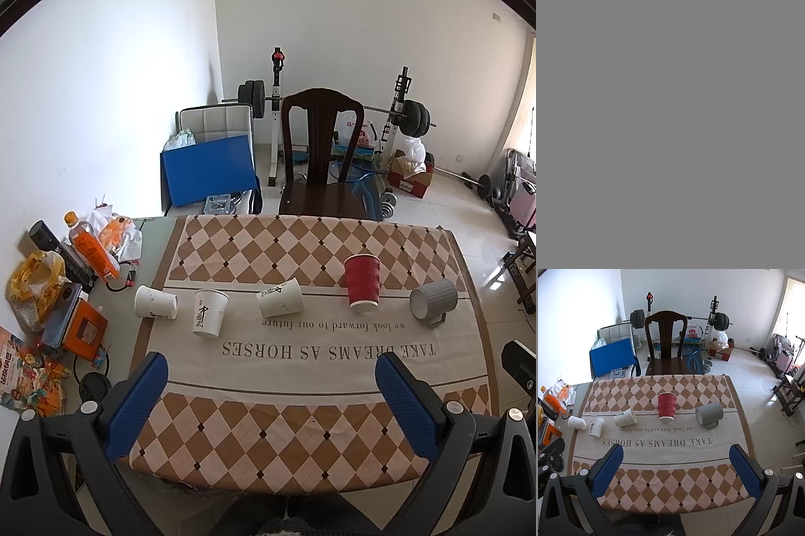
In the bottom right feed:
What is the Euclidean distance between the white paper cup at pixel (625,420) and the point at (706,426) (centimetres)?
35.4 centimetres
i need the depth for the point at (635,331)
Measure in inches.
83.7 inches
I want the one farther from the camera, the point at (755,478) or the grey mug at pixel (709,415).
the grey mug at pixel (709,415)
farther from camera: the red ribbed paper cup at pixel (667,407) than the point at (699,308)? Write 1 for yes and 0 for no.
0
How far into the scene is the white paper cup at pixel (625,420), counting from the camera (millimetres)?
503 millimetres
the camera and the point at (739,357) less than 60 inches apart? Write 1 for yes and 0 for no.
0
